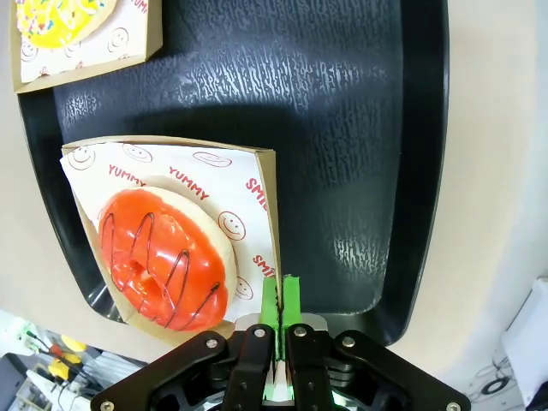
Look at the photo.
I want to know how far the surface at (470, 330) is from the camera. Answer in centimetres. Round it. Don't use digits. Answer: Twenty-four centimetres
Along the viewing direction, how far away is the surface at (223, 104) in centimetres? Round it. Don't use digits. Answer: Eighteen centimetres
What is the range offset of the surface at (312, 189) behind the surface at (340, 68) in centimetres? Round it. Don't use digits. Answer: Four centimetres
